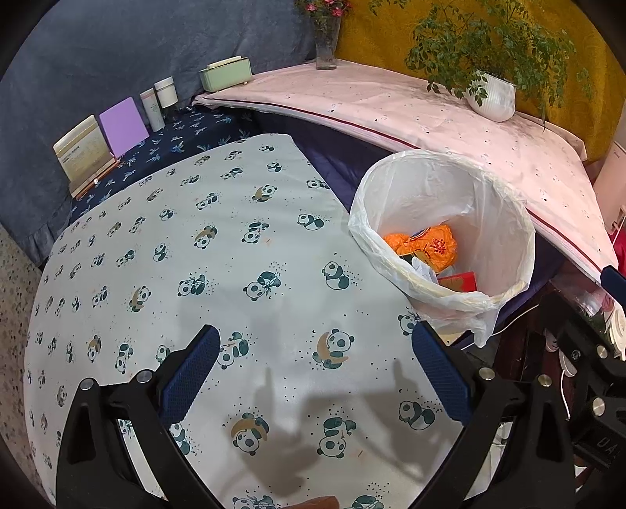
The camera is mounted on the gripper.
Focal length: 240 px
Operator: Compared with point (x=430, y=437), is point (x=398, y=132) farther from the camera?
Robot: Yes.
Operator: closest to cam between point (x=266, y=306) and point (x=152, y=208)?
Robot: Point (x=266, y=306) is closer.
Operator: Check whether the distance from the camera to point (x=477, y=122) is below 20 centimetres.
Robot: No.
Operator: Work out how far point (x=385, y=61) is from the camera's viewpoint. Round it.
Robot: About 81 centimetres.
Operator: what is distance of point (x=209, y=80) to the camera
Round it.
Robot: The camera is 66 centimetres from point (x=209, y=80).
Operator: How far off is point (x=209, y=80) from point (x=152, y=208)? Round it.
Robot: 66 centimetres
